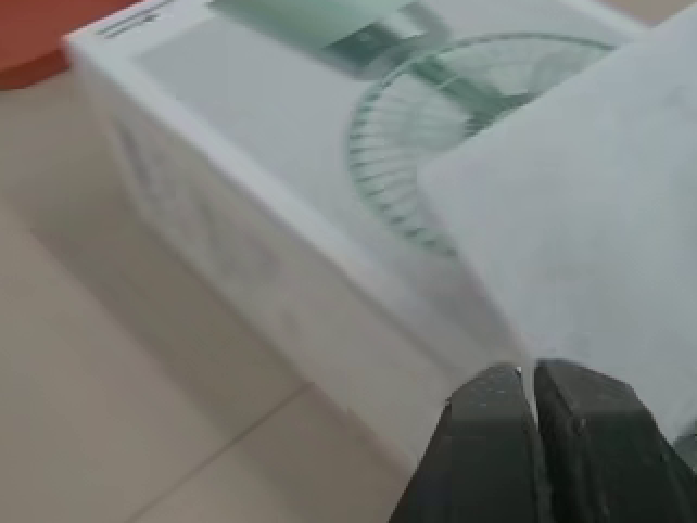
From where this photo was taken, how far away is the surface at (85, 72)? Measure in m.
0.313
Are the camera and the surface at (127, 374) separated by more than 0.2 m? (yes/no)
yes
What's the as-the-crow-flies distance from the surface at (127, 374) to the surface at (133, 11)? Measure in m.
0.129
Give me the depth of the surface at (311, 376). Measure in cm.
30.3
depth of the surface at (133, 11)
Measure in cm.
31.7
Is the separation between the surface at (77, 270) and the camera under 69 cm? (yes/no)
yes
